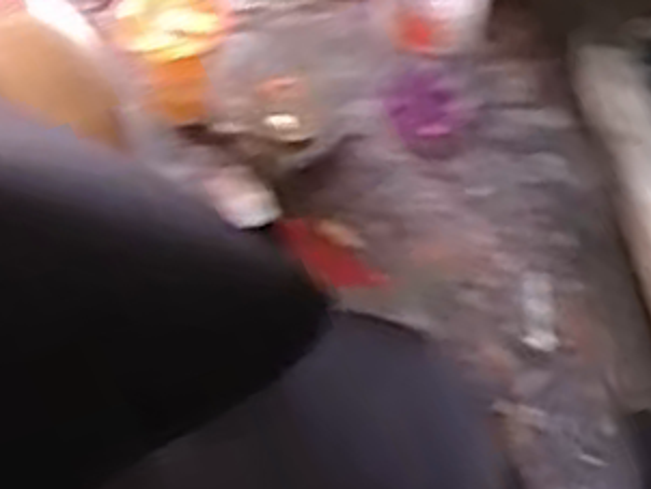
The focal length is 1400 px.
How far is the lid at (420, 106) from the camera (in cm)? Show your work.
Endpoints: (425, 68), (425, 153)
True size ≈ 6.3 cm
Apparent size = 153 − 68 = 85 px
Depth = focal length × true size / apparent size = 1400 × 6.3 / 85 = 103.8 cm
